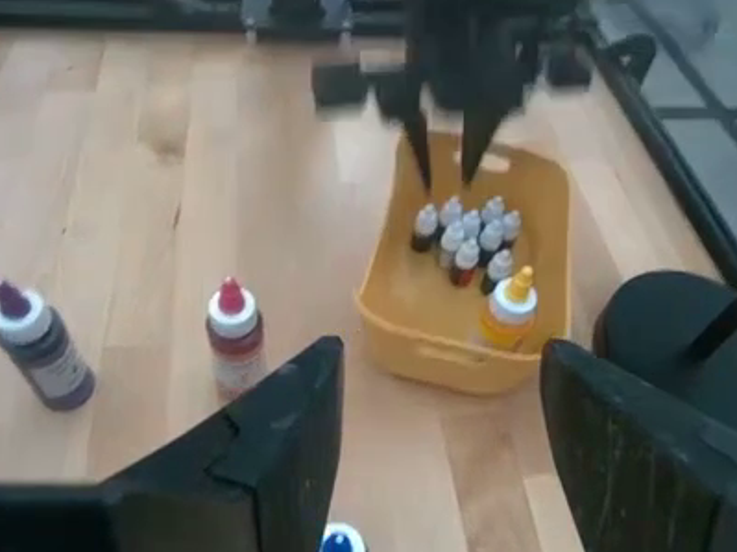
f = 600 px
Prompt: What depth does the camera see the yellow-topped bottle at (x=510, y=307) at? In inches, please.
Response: 14.5 in.

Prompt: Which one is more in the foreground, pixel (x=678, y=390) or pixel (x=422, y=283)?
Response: Pixel (x=678, y=390).

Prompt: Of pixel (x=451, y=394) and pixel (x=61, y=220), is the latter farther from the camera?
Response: Yes.

